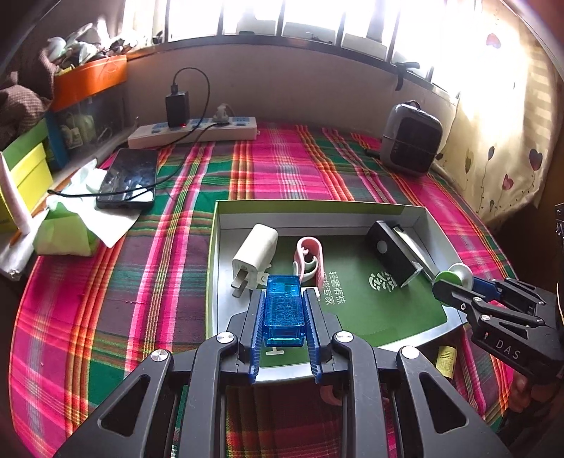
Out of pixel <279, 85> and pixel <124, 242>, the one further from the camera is pixel <279, 85>.
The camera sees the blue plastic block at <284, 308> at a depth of 10.9 centimetres.
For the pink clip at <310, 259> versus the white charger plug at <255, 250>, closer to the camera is the white charger plug.
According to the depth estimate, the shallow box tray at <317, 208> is 20.4 centimetres from the camera.
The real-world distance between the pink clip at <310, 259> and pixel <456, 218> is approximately 31.3 centimetres.
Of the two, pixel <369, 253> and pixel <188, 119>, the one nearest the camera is pixel <369, 253>.
